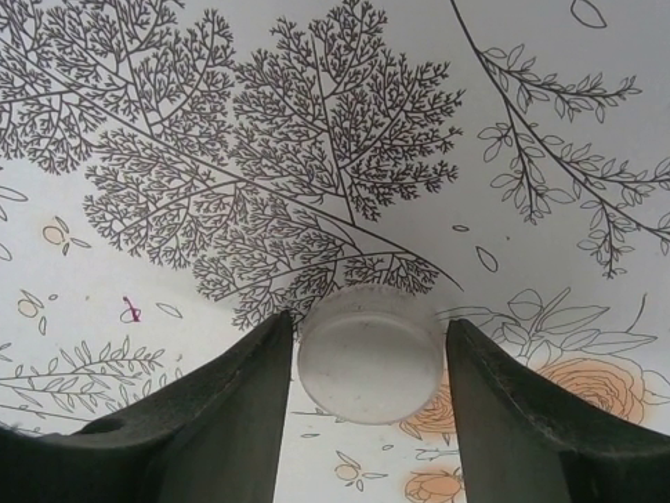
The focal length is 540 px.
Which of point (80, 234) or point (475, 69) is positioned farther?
point (80, 234)

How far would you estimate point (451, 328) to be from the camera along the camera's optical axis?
0.139 m

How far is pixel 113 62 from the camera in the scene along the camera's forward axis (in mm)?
124

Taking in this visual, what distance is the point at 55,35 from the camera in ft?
0.402

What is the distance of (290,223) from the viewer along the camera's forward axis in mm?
138

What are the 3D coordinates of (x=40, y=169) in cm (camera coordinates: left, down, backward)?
(7.3, -2.0, -13.9)

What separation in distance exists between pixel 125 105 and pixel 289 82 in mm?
39

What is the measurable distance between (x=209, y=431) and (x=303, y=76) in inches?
3.05

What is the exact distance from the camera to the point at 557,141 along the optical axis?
0.119m

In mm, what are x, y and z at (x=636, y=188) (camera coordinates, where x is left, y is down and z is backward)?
(-70, -15, -122)

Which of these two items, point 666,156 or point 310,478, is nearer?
point 666,156

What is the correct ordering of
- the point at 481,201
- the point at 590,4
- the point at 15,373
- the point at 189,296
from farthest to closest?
the point at 15,373
the point at 189,296
the point at 481,201
the point at 590,4

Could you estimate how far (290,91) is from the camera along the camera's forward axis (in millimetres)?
122

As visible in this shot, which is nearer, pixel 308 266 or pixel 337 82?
pixel 337 82

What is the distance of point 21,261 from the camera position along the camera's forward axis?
0.505 feet

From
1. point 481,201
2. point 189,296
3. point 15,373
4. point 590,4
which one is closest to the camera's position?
point 590,4

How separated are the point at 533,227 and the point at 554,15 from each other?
48 millimetres

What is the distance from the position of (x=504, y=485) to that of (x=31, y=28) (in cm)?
13.1

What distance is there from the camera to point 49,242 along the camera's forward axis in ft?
0.491

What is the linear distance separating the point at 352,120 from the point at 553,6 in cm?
4.8

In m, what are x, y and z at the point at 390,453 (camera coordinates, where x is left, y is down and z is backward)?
(-0.018, 0.066, -0.174)

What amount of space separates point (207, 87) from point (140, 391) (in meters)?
0.100

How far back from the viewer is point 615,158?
11.9cm
